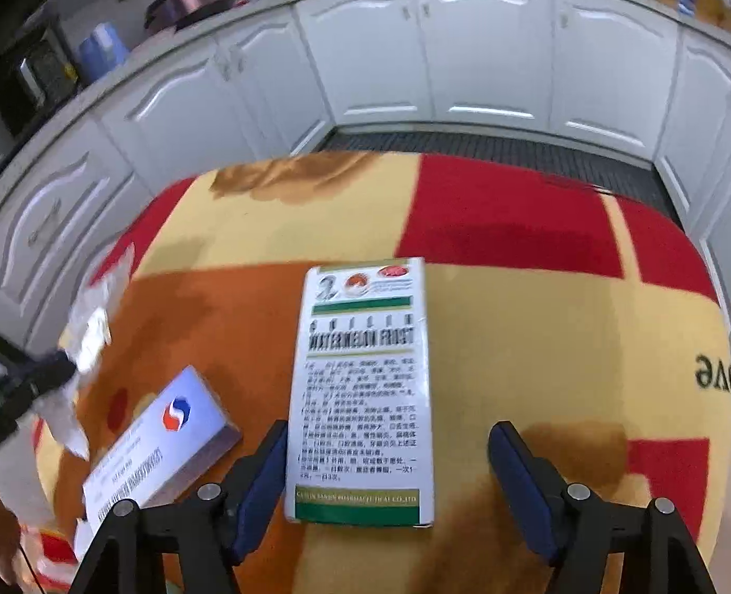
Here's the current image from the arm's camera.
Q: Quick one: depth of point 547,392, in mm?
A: About 113 mm.
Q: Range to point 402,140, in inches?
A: About 48.4 in.
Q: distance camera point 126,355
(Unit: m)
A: About 0.196 m.
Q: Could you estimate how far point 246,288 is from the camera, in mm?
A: About 191 mm.
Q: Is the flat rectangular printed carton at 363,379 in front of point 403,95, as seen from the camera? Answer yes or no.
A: Yes.
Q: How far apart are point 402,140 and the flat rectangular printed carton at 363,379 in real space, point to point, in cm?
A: About 132.1 cm.
